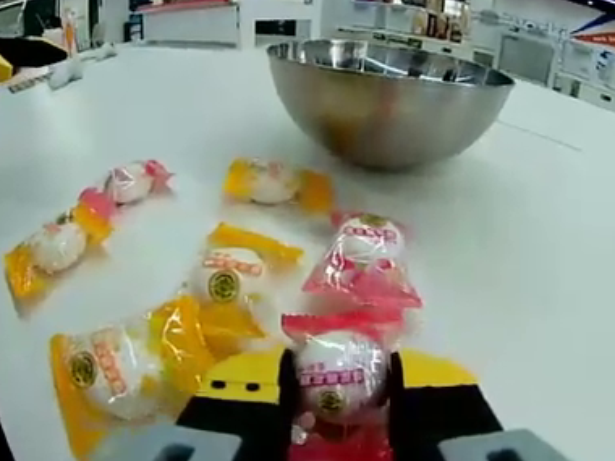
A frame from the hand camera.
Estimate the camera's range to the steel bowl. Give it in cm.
around 18.9 centimeters

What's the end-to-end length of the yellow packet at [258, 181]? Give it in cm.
around 7.3 centimeters

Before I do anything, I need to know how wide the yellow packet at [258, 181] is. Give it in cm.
around 2.9 centimeters

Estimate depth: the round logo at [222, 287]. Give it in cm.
around 13.2 centimeters

